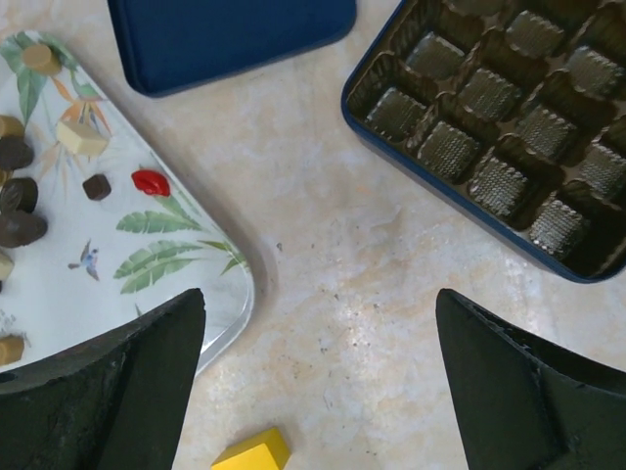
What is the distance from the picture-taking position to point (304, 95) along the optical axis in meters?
0.31

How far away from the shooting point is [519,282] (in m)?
0.28

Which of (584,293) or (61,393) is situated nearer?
(61,393)

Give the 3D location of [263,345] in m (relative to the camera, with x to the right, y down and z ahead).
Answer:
(-0.038, 0.084, 0.325)

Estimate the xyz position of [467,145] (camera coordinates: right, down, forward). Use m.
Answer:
(0.103, -0.060, 0.277)

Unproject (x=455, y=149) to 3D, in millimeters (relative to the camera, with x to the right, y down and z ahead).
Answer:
(95, -57, 279)

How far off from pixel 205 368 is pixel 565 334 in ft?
0.87

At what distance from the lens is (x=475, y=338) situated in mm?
107

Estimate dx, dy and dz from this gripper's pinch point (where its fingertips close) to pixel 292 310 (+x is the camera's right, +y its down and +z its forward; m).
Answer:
(-0.018, 0.035, 0.170)

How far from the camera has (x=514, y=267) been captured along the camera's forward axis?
27.9 cm

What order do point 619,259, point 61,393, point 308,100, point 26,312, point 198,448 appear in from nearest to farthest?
1. point 61,393
2. point 619,259
3. point 308,100
4. point 198,448
5. point 26,312

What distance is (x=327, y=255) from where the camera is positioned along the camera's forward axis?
1.020ft

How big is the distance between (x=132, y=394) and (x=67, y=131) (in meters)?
0.30

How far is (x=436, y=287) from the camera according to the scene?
11.51 inches

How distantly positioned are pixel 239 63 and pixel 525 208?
22.8 centimetres

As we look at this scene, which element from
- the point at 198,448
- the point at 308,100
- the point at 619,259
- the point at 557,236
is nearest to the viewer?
the point at 619,259

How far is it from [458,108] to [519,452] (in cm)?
21.4

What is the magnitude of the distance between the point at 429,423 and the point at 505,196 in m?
0.17

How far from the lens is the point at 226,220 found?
32.9cm

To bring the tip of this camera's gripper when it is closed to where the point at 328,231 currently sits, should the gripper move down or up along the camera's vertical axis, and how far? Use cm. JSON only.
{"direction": "up", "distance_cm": 2.4}

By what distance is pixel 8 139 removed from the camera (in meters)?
0.35

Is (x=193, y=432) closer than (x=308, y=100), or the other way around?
(x=308, y=100)

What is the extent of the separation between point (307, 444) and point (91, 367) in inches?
10.87

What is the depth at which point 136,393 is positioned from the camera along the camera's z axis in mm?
95

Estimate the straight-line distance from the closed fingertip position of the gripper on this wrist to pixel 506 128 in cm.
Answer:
15.6

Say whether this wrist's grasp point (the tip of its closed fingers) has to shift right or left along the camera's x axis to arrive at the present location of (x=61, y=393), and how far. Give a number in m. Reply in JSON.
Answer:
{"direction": "left", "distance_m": 0.043}

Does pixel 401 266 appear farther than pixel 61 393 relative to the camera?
Yes
